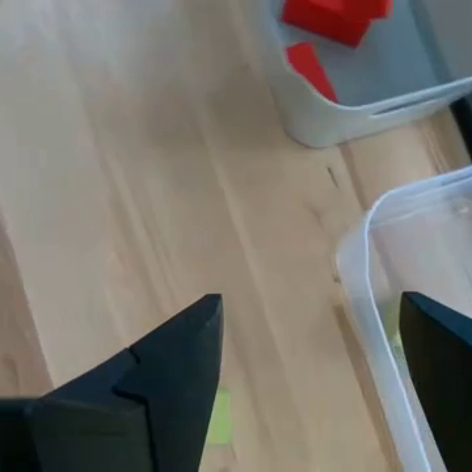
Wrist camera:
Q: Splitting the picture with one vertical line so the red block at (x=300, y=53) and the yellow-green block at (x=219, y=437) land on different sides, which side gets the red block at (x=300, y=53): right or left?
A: right
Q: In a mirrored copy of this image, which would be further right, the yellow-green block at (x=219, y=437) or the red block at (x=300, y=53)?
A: the yellow-green block
